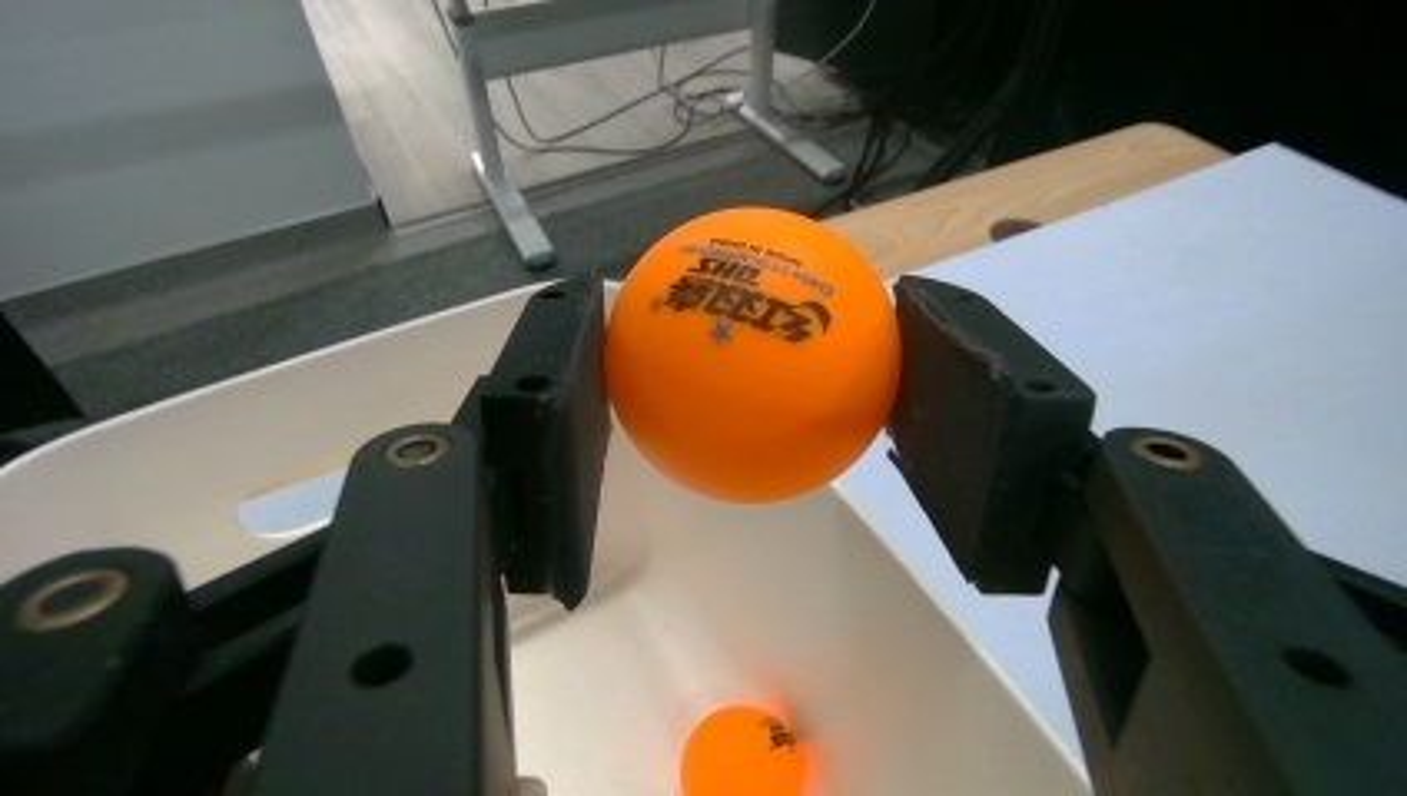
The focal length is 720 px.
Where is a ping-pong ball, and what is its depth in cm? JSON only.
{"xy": [744, 757], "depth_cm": 22.6}
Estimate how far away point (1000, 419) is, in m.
0.080
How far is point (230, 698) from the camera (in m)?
0.064
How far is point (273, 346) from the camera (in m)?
1.358
